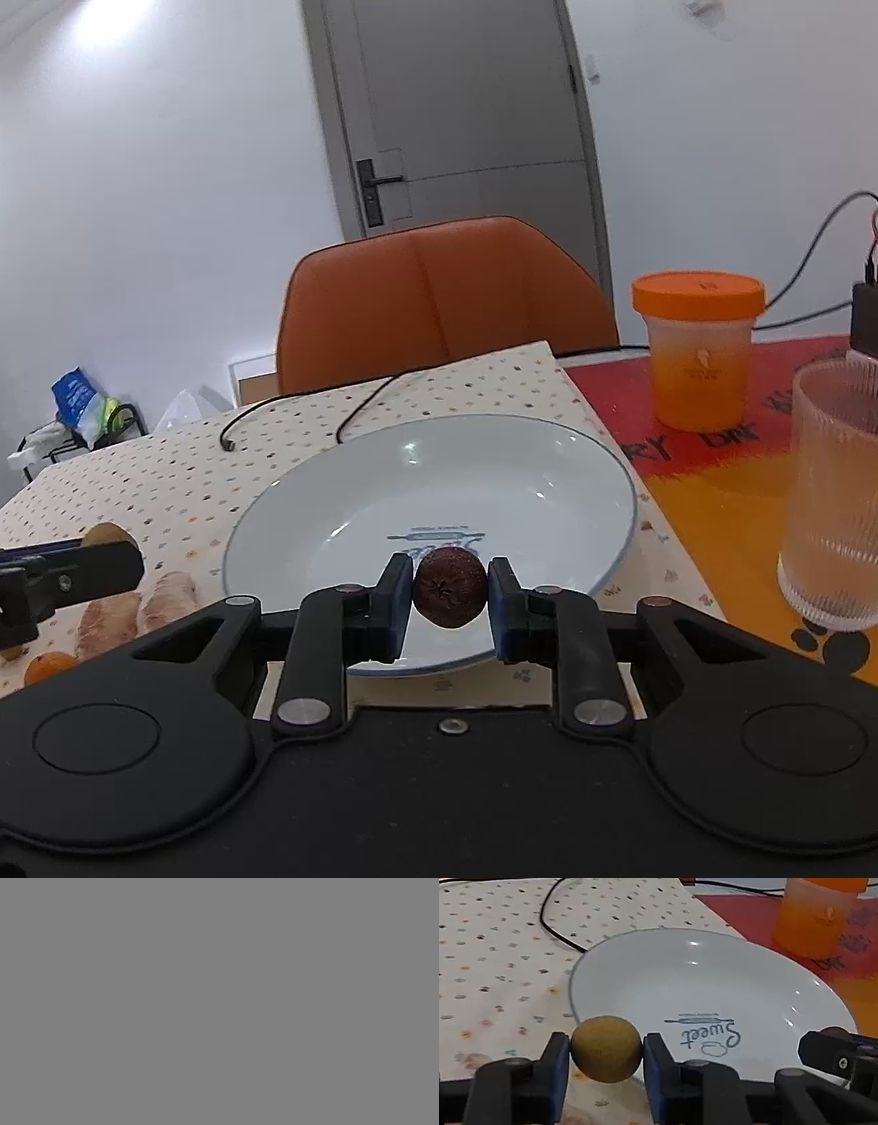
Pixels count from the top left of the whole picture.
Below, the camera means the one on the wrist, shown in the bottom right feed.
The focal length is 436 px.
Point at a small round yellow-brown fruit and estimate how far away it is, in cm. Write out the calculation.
Position in the image: (606, 1048)
Edge pixels: (606, 1015), (606, 1083)
Size in the image = 1083 − 1015 = 68 px
Physical size ≈ 2.3 cm
Distance from the camera = focal length × physical size / size in the image = 436 × 2.3 / 68 = 14.7 cm
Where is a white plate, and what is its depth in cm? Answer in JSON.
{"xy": [701, 977], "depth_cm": 36.4}
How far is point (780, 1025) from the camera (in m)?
0.323
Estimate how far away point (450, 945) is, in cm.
38.2
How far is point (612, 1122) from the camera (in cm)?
23.4
